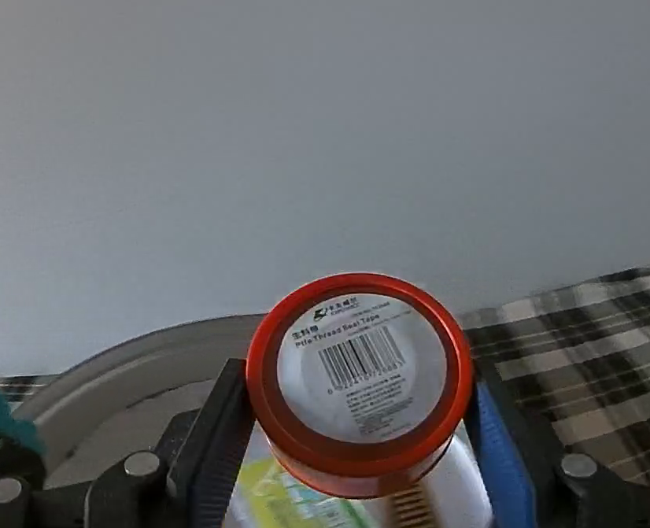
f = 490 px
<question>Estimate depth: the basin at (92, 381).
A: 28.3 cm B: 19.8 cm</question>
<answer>A</answer>
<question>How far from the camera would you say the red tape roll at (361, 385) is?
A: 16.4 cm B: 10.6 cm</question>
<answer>B</answer>
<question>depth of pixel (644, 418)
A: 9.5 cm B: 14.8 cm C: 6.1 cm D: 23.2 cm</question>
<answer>D</answer>
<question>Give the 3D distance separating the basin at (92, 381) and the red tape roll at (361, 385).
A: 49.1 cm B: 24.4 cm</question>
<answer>B</answer>
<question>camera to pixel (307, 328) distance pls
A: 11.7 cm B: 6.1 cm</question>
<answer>A</answer>
